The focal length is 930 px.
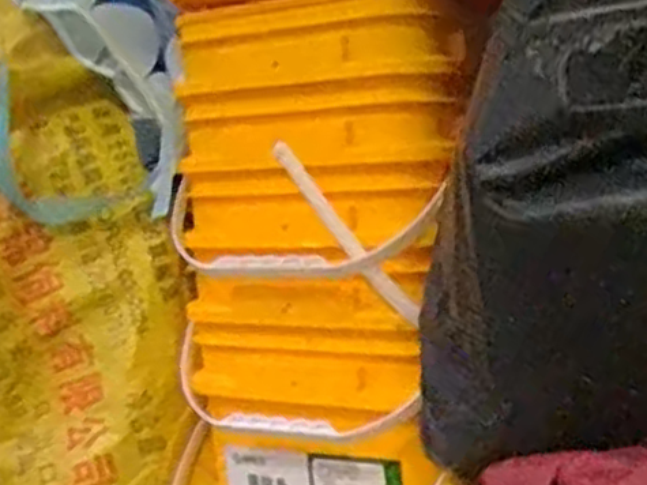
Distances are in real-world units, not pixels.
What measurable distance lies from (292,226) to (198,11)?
0.620ft

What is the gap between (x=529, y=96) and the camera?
1.617 feet

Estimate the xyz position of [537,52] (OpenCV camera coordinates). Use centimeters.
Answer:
(11.3, -10.0, 49.8)

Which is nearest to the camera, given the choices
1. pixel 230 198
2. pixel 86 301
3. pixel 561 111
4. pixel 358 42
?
pixel 561 111

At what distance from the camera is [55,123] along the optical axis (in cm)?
85.4

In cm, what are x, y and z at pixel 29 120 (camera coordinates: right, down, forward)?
(-26.5, -10.9, 84.3)

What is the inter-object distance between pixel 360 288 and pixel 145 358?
23.7 centimetres

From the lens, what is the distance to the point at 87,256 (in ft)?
2.821

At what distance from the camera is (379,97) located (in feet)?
2.329

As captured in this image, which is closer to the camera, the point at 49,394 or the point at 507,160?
the point at 507,160

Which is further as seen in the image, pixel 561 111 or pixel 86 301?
pixel 86 301

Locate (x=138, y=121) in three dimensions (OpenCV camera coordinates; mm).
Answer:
(-170, -110, 859)

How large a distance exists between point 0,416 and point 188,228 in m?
0.264

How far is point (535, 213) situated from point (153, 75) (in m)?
0.448

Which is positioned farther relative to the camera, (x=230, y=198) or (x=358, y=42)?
(x=230, y=198)

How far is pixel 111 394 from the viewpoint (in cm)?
83.7

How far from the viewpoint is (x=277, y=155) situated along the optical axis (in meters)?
0.714

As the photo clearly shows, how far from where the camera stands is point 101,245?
0.862 m

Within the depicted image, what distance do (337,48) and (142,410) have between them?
1.188ft

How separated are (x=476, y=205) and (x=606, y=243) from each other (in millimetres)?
73

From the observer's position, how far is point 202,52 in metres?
0.755

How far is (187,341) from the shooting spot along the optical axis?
81.0 cm

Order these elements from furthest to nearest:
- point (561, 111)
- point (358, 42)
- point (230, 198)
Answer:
point (230, 198) → point (358, 42) → point (561, 111)
